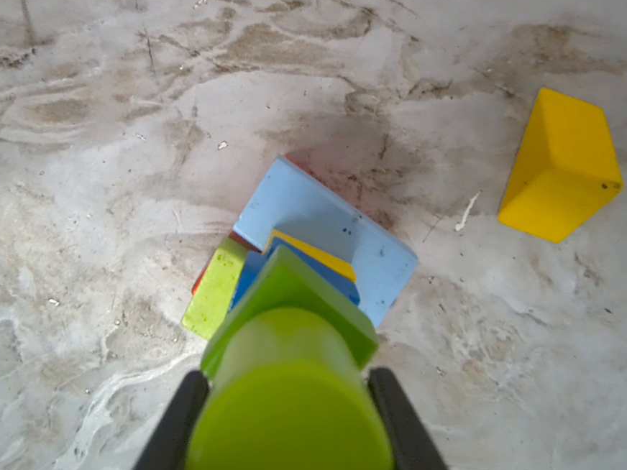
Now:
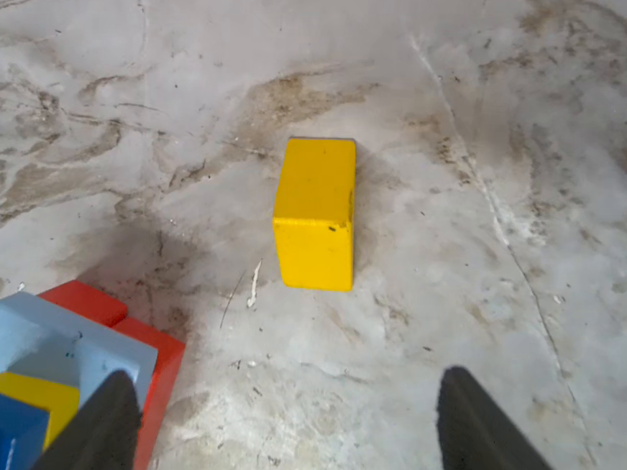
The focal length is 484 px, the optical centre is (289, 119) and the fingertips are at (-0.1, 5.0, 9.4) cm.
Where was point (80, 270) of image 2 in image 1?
[292, 148]
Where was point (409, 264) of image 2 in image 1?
[615, 234]
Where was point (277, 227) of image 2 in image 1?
[541, 168]
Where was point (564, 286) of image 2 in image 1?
out of view
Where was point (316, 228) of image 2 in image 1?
[588, 180]
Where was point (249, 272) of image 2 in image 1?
[466, 199]
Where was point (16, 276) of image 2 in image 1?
[219, 133]
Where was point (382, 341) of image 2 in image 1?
[570, 293]
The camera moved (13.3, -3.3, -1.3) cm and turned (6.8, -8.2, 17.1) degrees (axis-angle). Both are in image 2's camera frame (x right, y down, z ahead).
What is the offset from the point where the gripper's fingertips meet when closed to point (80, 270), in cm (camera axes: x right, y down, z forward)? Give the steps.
Match in image 1: (292, 148)
Lens distortion: small
With the camera's turn undone = (292, 148) rotated by (-6.8, 8.2, -17.1) degrees = (379, 194)
Disparity in x = 379 - 80 = 299 px
Pixels from centre = 379 - 289 = 90 px
Depth = (focal length · move right - pixels from centre · move ahead) / disparity = (484 · 13.3 - 90 · (-1.3)) / 299 = (6437.2 - (-117)) / 299 = 6554.2 / 299 = 21.9 cm
Right of the camera ≈ -9.4 cm
Down from the camera ≈ 6.4 cm
From the fingertips = (right, down, depth) - fingertips = (-9.4, 6.4, 21.9) - (-0.1, 5.0, 9.4) = (-9.3, 1.4, 12.5) cm
Between the fingers? no
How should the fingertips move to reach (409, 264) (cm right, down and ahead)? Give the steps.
Match in image 1: (615, 234)
Lens distortion: small
With the camera's turn undone = (615, 234) rotated by (-6.8, 8.2, -17.1) degrees = (770, 185)
Disparity in x = 770 - 409 = 361 px
Pixels from centre = 770 - 289 = 481 px
Depth = (focal length · move right - pixels from centre · move ahead) / disparity = (484 · 13.3 - 481 · (-1.3)) / 361 = (6437.2 - (-625.3)) / 361 = 7062.5 / 361 = 19.6 cm
Right of the camera ≈ 4.9 cm
Down from the camera ≈ 5.5 cm
From the fingertips = (right, down, depth) - fingertips = (4.9, 5.5, 19.6) - (-0.1, 5.0, 9.4) = (5.0, 0.5, 10.2) cm
Between the fingers? no
